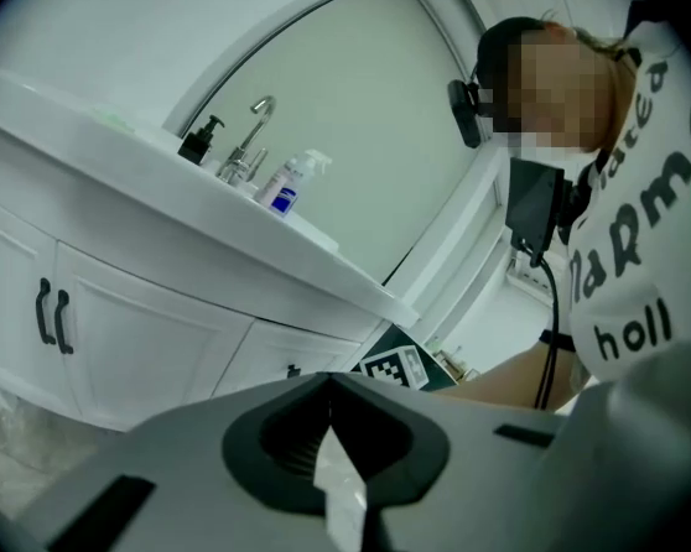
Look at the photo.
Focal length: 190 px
Tell me the distance from the viewpoint to the faucet at [255, 128]. Measure in inches. A rough figure will do.

16 inches

From where the camera sits, does the spot at [296, 354] lie nearer than the point at [368, 223]? Write 1 for yes and 0 for no.

1

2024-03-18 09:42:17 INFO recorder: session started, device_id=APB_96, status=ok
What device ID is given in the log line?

The device ID in the log line is APB_96.

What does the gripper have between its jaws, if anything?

There is a thin, whitish strip of material at the jaws, but it isn't clear exactly what it is.

distance the spot at [296, 354] and the faucet at [255, 128]
Measure in inches. A rough figure will do.

23 inches

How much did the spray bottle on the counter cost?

The photo doesn't show what the spray bottle cost, so I can't tell.

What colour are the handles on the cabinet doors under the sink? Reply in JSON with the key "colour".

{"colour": "black"}

How far from the camera would you say the point at [396, 170] is? Measure in inches. A rough figure will do.

41 inches

